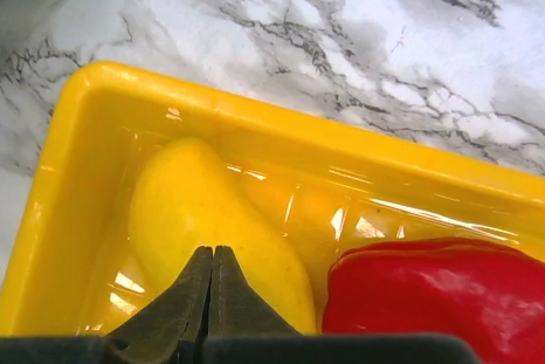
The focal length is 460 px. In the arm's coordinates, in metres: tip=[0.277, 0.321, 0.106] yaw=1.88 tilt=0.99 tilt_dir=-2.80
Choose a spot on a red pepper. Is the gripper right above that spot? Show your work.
Red pepper: pixel (476, 290)
Where the gripper would land: (231, 255)
Offset right in the picture ≈ 0.093 m
Offset up in the picture ≈ -0.013 m
Picture right, in the arm's axes = (cos(yaw), sin(yaw)) = (cos(1.88), sin(1.88)) = (-0.304, 0.953)
Picture up, in the arm's axes = (-sin(yaw), cos(yaw)) = (-0.953, -0.304)
Move = offset right * picture right + offset up * picture up = 0.093 * (-0.304, 0.953) + (-0.013) * (-0.953, -0.304) = (-0.016, 0.093) m
Goal = tip + move = (0.277, 0.321) + (-0.016, 0.093) = (0.261, 0.414) m
Distance to move = sqrt((-0.016)^2 + 0.093^2) = 0.094 m
Lined up (within 0.02 m)? 0.094 >= 0.02, so no
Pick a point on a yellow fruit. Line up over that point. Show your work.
Yellow fruit: pixel (190, 205)
Where the gripper would land: (231, 255)
Offset right in the picture ≈ -0.013 m
Offset up in the picture ≈ 0.021 m
Picture right, in the arm's axes = (cos(yaw), sin(yaw)) = (cos(1.88), sin(1.88)) = (-0.304, 0.953)
Picture up, in the arm's axes = (-sin(yaw), cos(yaw)) = (-0.953, -0.304)
Move = offset right * picture right + offset up * picture up = -0.013 * (-0.304, 0.953) + 0.021 * (-0.953, -0.304) = (-0.016, -0.019) m
Goal = tip + move = (0.277, 0.321) + (-0.016, -0.019) = (0.261, 0.302) m
Distance to move = sqrt((-0.016)^2 + (-0.019)^2) = 0.025 m
Lined up already (within 0.02 m)? 0.025 >= 0.02, so no
